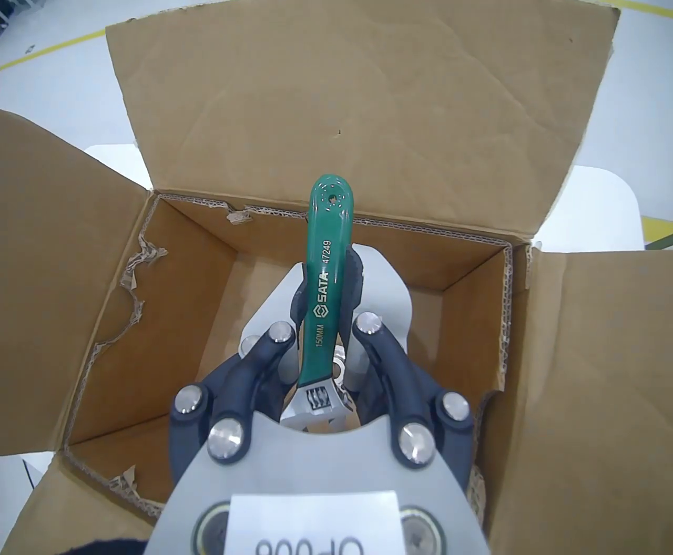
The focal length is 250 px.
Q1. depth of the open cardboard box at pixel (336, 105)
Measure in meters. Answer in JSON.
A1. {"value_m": 0.149}

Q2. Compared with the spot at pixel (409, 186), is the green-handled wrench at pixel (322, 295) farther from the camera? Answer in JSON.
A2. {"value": false}

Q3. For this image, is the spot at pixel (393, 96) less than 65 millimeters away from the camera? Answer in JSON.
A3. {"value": false}

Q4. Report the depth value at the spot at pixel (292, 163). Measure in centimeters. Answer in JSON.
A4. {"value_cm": 17.5}

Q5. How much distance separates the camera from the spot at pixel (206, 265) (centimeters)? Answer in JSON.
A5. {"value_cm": 31.8}

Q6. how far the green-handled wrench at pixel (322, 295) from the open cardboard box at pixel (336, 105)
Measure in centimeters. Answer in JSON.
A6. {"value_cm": 11.4}

